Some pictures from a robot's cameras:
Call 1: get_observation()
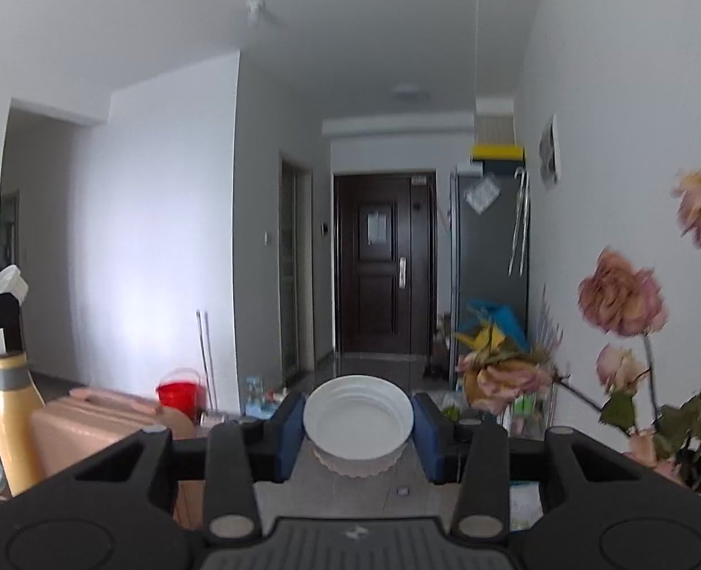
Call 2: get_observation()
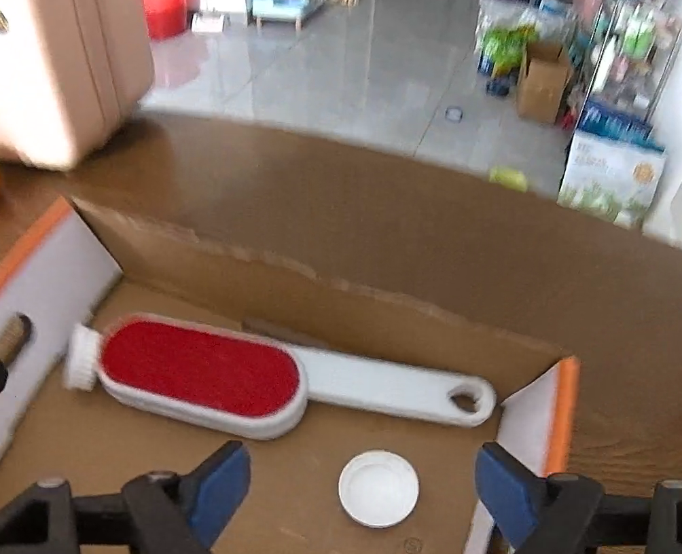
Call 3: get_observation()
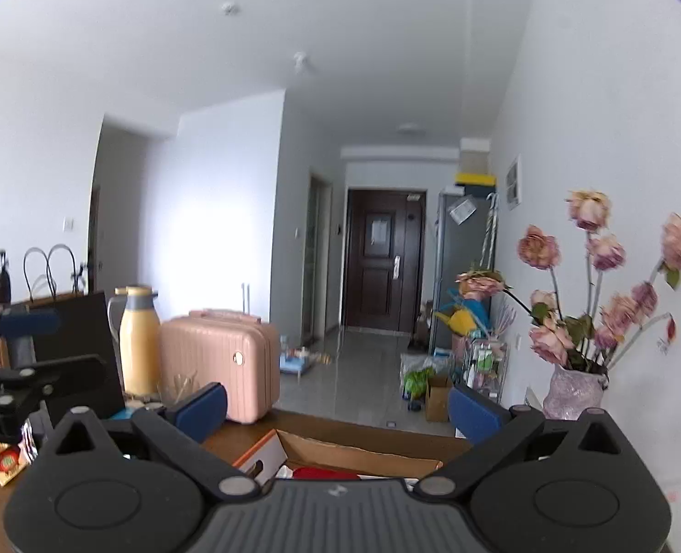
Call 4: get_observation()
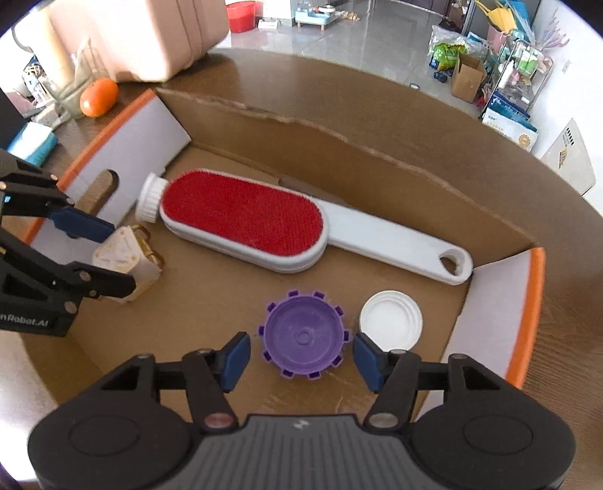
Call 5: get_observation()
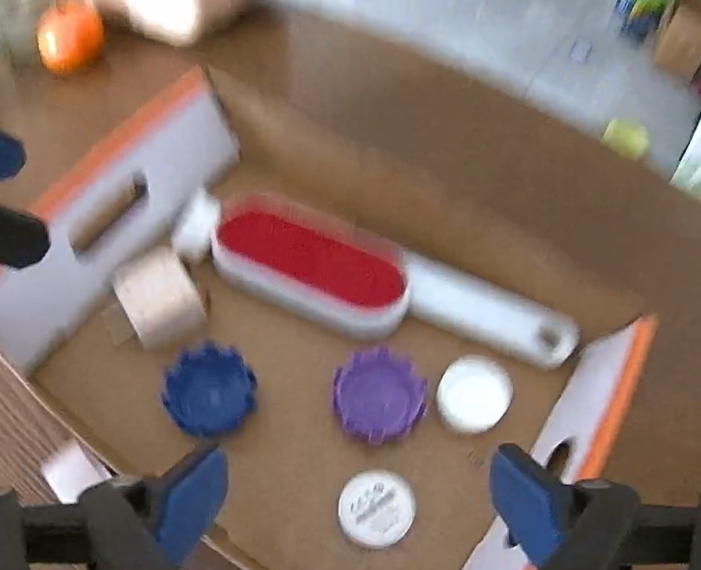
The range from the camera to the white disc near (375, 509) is 30 cm.
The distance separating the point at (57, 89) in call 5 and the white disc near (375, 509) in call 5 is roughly 46 cm.
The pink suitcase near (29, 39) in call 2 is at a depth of 32 cm.
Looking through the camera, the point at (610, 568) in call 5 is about 7 cm away.
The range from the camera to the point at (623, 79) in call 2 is 153 cm.
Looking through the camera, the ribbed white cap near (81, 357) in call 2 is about 27 cm away.
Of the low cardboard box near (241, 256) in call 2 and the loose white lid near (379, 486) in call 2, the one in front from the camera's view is the loose white lid.
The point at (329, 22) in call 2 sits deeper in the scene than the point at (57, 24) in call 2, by 226 cm.
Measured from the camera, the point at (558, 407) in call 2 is 22 cm away.
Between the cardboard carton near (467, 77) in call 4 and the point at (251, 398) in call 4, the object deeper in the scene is the cardboard carton near (467, 77) in call 4.
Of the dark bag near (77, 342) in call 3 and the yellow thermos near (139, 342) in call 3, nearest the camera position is the dark bag.
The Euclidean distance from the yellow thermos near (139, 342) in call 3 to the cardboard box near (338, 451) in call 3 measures 62 cm.
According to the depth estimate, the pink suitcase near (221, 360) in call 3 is 73 cm from the camera.
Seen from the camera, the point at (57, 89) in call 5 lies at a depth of 48 cm.
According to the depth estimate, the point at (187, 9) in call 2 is 249 cm from the camera.
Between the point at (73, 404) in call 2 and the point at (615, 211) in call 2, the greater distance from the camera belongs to the point at (615, 211) in call 2.
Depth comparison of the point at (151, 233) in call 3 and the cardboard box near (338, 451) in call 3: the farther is the point at (151, 233) in call 3.
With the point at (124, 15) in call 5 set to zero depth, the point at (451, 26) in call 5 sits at 134 cm.
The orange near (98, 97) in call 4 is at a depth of 26 cm.
